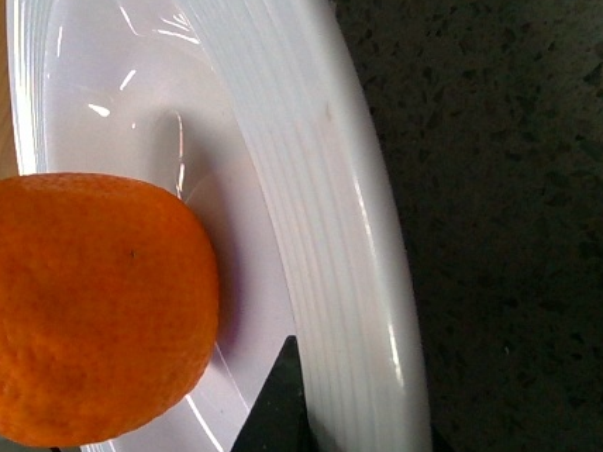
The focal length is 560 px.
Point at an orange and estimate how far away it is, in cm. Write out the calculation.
Location: (72, 290)
Edge pixels: (71, 173), (71, 445)
Span in the image = 445 - 173 = 272 px
True span: about 6.3 cm
Distance = focal length * true span / span in the image = 560 * 6.3 / 272 = 13.0 cm
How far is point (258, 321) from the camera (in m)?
0.14
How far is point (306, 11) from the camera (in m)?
0.06
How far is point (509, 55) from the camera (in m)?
0.09
